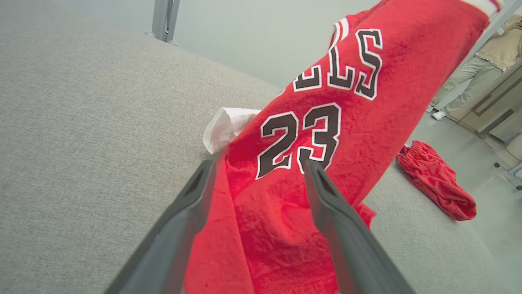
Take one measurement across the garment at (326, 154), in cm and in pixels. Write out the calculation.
True span ≈ 12.5 cm
Opposite edges: (257, 115), (376, 182)
Span in pixels = √((376 − 257)² + (182 − 115)²) = 137 px
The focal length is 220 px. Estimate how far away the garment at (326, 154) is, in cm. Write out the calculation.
Depth = focal length × true span ÷ span in pixels = 220 × 12.5 ÷ 137 = 20.1 cm
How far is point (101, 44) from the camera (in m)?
0.325
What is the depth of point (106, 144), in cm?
21.9
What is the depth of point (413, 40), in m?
0.187
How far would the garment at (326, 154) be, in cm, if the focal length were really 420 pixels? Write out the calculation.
Depth = focal length × true span ÷ span in pixels = 420 × 12.5 ÷ 137 = 38.3 cm
